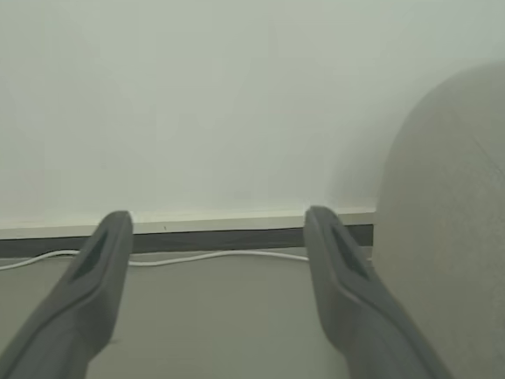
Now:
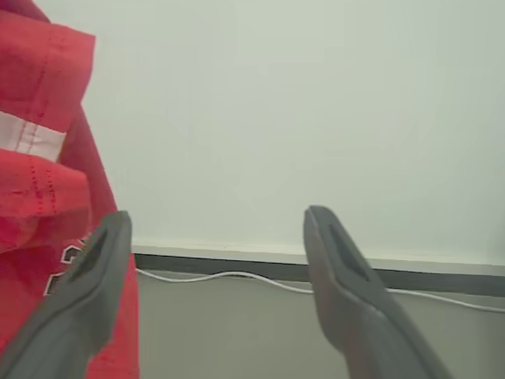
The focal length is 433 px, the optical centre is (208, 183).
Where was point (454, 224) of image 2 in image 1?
[283, 174]
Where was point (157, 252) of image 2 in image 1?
out of view
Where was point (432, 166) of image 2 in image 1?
[253, 109]
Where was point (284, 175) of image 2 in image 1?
[93, 131]
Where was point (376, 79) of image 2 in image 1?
[176, 6]
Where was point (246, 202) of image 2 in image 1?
[57, 167]
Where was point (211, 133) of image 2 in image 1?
out of view
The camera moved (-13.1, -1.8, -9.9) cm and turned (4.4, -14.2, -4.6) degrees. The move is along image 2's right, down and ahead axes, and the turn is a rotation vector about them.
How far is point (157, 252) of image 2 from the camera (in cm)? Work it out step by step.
Match in image 1: out of view, so can't triangulate
Depth ~ 95.0 cm
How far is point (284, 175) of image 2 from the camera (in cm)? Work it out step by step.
Match in image 1: (93, 131)
Lens distortion: small
With the camera's turn undone = (93, 131) rotated by (-4.4, 14.2, 4.6) degrees = (206, 161)
Parallax in x = 206 - 284 = -78 px
Pixels from centre = 206 - 208 = -2 px
Depth = (focal length * move right - pixels from centre * move ahead) / parallax = (433 * (-13.1) - (-2) * (-9.9)) / (-78) = (-5672.3 - 19.8) / (-78) = -5692.1 / (-78) = 73.0 cm
